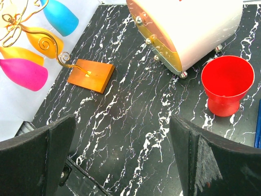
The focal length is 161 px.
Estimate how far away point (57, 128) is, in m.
0.109
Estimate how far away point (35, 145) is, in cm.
8.3
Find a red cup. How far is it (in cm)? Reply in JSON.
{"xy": [228, 83], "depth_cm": 35.3}
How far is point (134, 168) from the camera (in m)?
0.466
